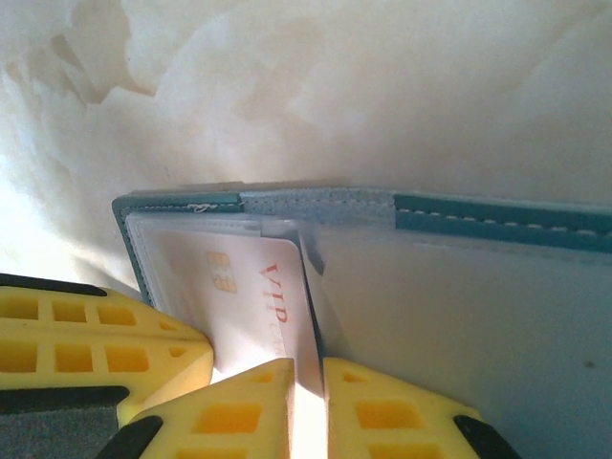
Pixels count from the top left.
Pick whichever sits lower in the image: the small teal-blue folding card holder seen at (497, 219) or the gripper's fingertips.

The gripper's fingertips

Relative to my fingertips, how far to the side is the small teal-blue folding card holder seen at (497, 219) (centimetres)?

Right by 3.2 cm

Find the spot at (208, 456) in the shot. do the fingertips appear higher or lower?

Higher

